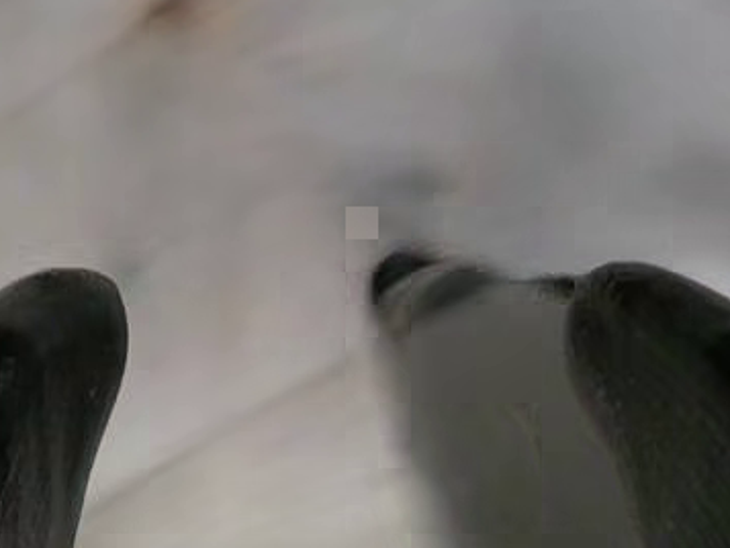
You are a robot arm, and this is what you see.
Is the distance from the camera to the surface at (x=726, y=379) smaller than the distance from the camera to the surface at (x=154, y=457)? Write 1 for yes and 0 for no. 1
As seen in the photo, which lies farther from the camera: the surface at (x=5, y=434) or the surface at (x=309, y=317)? The surface at (x=309, y=317), it's more distant.
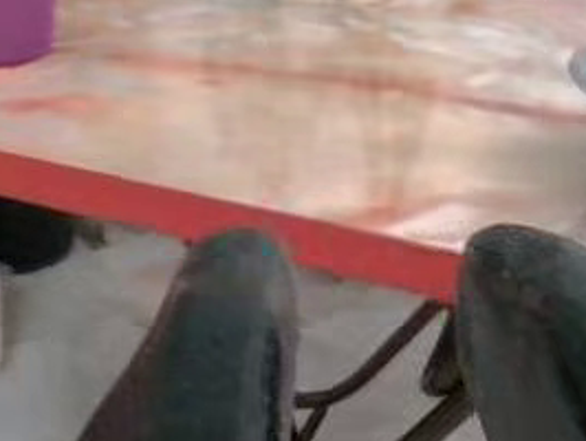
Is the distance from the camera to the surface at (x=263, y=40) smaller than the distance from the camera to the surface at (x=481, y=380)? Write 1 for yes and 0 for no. 0
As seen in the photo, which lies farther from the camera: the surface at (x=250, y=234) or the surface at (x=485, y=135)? The surface at (x=485, y=135), it's more distant.
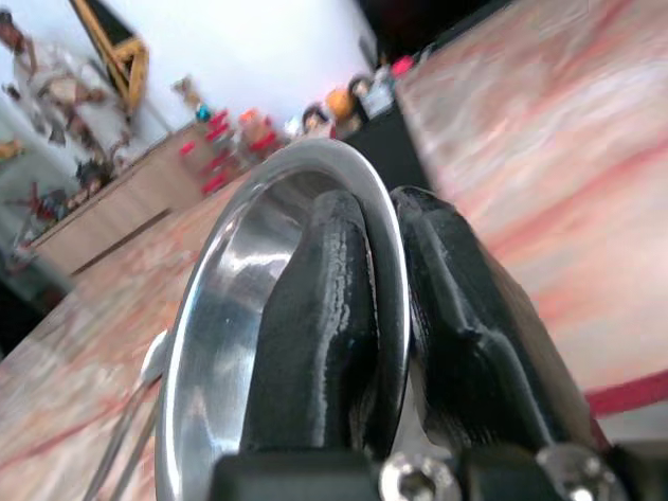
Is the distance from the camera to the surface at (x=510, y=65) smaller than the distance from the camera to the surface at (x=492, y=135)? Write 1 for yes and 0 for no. 0
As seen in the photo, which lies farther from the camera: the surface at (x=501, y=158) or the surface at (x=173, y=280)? The surface at (x=173, y=280), it's more distant.
